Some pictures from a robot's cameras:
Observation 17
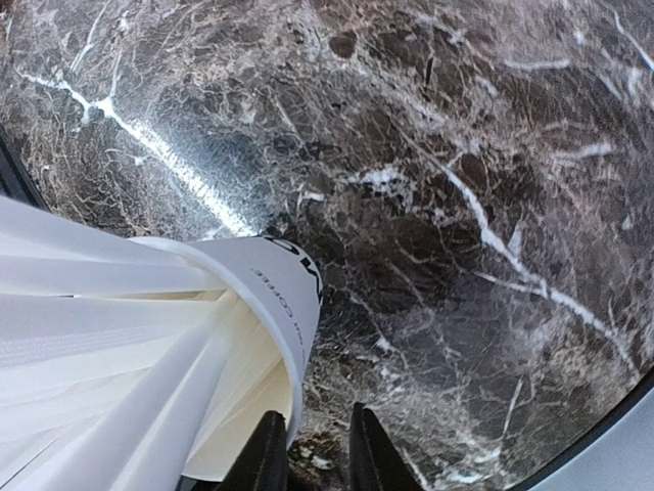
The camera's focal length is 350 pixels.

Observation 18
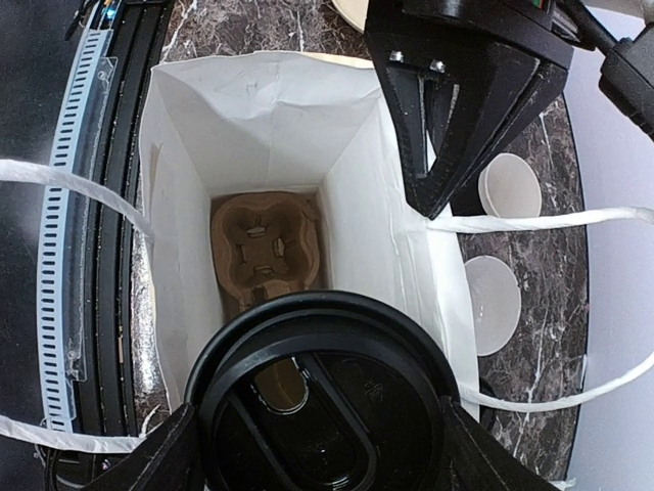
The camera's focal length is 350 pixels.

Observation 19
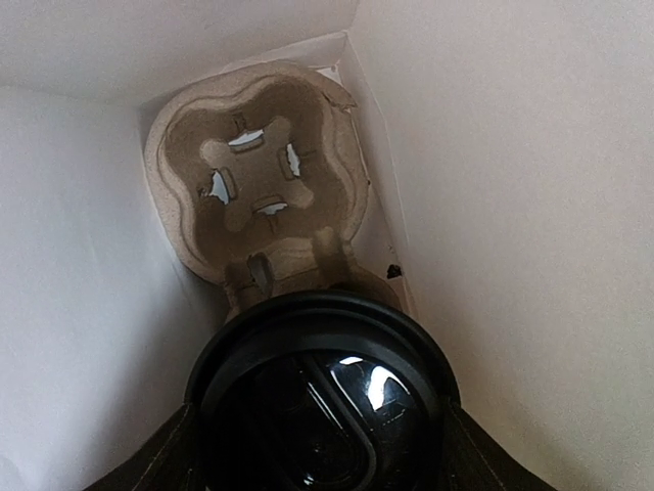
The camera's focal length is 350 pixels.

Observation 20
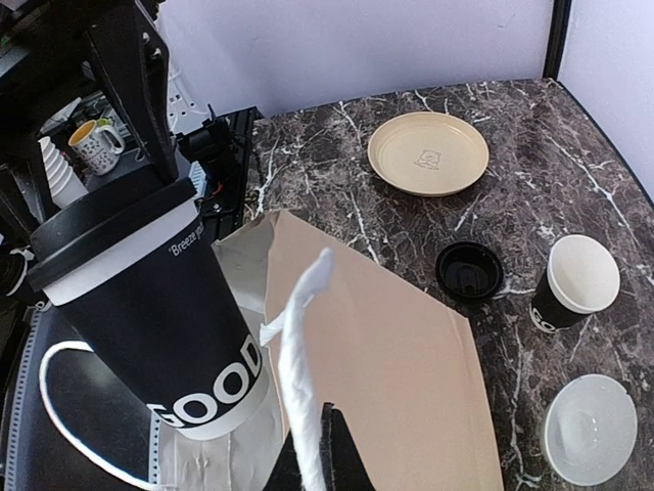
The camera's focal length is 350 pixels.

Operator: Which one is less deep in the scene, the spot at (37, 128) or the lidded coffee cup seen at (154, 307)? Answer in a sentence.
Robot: Checking the spot at (37, 128) against the lidded coffee cup seen at (154, 307), the one with less depth is the lidded coffee cup seen at (154, 307).
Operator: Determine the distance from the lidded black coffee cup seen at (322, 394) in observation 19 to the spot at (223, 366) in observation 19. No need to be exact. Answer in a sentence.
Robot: The 3D distance between the lidded black coffee cup seen at (322, 394) in observation 19 and the spot at (223, 366) in observation 19 comes to 27 millimetres.
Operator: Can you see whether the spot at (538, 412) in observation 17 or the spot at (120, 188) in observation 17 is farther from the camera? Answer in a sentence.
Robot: Given the spot at (538, 412) in observation 17 and the spot at (120, 188) in observation 17, the farther one from the lens is the spot at (120, 188) in observation 17.
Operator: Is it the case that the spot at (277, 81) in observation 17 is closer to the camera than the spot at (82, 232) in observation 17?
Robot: no
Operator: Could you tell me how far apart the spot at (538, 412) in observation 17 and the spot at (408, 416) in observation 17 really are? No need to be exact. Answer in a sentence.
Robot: The Euclidean distance from the spot at (538, 412) in observation 17 to the spot at (408, 416) in observation 17 measures 88 millimetres.
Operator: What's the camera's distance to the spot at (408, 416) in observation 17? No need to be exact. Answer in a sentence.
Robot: The z-distance from the camera to the spot at (408, 416) in observation 17 is 199 millimetres.
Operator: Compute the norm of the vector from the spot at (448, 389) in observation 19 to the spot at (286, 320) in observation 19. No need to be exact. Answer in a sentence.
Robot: As the crow flies, the spot at (448, 389) in observation 19 to the spot at (286, 320) in observation 19 is 52 millimetres.
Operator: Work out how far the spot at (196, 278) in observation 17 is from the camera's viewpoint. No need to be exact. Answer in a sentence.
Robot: Measured from the camera, the spot at (196, 278) in observation 17 is 103 millimetres away.
